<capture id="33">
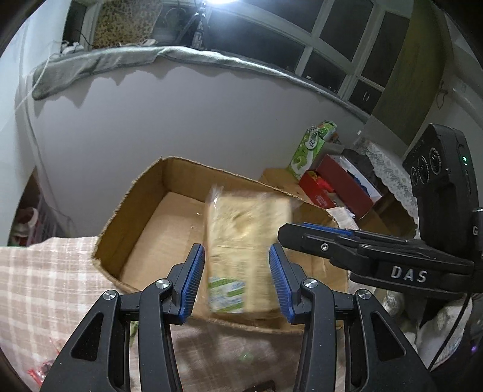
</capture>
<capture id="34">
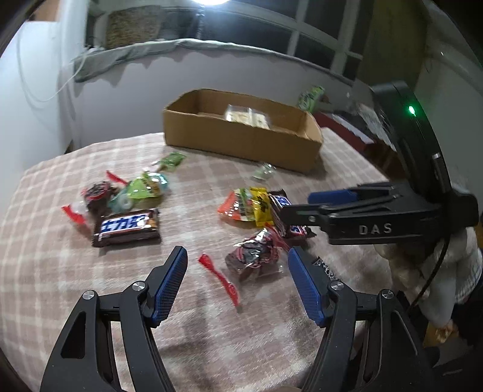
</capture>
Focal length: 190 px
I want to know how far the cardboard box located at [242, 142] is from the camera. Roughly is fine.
10 inches
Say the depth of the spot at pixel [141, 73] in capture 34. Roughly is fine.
19 inches
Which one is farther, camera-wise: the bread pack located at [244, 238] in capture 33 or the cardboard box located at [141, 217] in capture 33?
The cardboard box
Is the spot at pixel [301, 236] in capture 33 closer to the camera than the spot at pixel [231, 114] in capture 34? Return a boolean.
True
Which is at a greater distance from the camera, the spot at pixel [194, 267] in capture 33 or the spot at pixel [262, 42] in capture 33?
The spot at pixel [262, 42] in capture 33
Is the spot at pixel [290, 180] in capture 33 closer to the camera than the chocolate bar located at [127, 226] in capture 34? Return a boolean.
False
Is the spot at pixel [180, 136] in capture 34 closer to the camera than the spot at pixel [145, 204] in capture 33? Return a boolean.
False
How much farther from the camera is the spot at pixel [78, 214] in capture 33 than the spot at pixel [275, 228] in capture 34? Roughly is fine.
15 inches
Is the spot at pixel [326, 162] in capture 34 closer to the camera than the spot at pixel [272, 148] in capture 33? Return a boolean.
True
